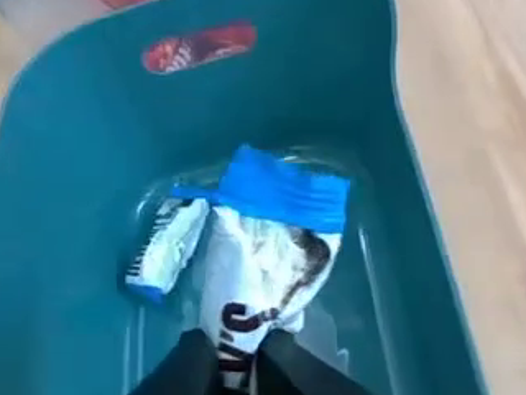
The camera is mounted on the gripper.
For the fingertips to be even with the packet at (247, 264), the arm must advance 0.4 inches.
